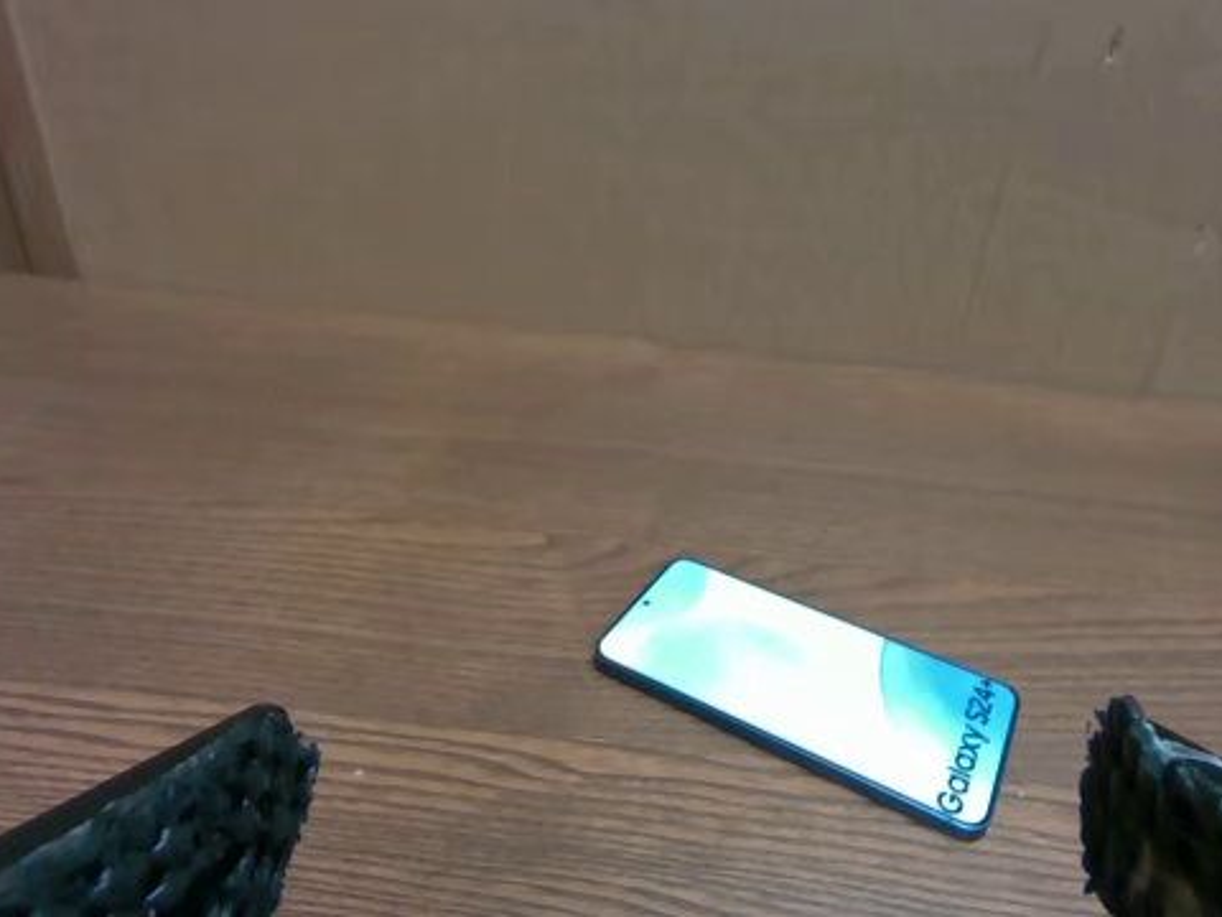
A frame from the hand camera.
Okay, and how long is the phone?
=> 15.7 cm
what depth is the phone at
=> 31.2 cm
